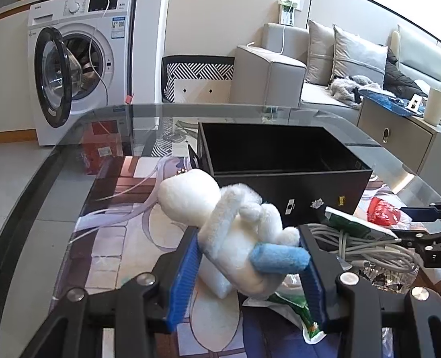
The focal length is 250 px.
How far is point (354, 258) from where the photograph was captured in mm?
184

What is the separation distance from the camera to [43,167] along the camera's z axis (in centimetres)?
31.8

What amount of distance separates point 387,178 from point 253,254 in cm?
38.8

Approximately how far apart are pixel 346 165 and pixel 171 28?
165.0 centimetres

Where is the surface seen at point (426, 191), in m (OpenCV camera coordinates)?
(0.378, 0.029, 0.341)

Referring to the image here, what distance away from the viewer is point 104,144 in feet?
1.279

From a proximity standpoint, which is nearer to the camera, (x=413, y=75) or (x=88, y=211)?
(x=88, y=211)

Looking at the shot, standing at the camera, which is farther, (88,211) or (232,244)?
(88,211)

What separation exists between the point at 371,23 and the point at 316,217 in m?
2.220

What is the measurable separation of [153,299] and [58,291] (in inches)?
6.43

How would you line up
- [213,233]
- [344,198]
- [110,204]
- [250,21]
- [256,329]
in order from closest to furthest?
[213,233] → [256,329] → [344,198] → [110,204] → [250,21]

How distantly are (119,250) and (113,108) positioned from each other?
0.442 metres

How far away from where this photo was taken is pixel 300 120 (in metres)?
0.645

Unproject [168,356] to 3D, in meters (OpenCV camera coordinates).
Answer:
(-0.041, 0.126, 0.141)

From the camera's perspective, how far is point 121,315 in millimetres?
62

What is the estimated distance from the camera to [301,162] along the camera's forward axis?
0.342 metres

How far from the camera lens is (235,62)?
1.603 metres

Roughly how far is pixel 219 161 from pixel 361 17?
211.9 centimetres

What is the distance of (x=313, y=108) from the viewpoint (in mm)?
1129

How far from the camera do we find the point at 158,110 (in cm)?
54.1

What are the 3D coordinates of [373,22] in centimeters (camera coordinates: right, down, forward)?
(129.0, -136.6, 151.3)

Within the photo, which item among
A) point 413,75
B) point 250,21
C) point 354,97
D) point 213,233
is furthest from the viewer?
point 413,75

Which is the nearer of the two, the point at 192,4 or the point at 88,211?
the point at 88,211
